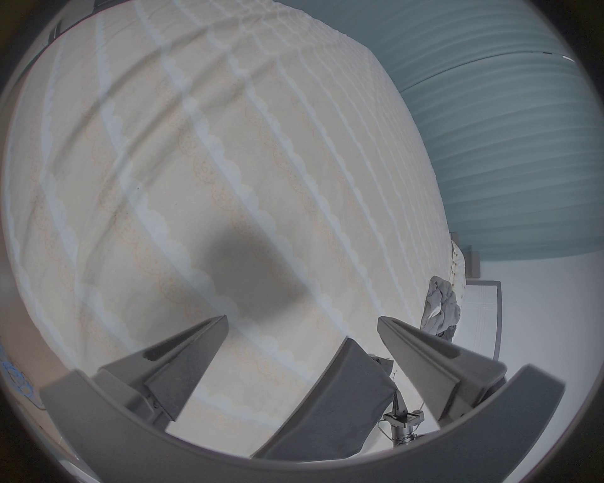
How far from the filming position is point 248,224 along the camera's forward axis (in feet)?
0.46

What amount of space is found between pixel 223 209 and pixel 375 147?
327 millimetres

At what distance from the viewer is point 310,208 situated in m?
0.18

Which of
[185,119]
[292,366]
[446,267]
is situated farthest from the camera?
[446,267]

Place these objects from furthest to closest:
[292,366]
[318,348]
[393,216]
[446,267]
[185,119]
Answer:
[446,267], [393,216], [318,348], [292,366], [185,119]

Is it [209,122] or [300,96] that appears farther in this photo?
[300,96]

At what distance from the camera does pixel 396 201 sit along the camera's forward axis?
33.1cm

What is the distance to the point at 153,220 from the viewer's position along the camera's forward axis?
0.09m

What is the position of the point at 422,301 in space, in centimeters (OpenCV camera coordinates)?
(39.0, 19.0, 43.3)

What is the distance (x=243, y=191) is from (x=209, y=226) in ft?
0.14

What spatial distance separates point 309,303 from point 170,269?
13.7 cm

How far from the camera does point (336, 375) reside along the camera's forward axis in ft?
0.58

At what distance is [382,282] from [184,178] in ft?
1.03

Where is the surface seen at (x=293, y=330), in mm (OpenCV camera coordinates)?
(-8, 93, 158)

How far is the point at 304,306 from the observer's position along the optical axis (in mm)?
168

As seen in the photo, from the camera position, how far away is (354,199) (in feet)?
0.76

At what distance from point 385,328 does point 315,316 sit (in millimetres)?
108

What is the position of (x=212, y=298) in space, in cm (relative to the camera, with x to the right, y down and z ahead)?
(-7.1, 4.5, 11.7)

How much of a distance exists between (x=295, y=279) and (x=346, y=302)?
0.09 metres

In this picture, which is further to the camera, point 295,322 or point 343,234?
point 343,234

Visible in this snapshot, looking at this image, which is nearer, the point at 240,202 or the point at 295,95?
the point at 240,202

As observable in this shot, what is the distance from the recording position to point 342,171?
222 millimetres

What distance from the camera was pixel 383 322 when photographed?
3.17 inches
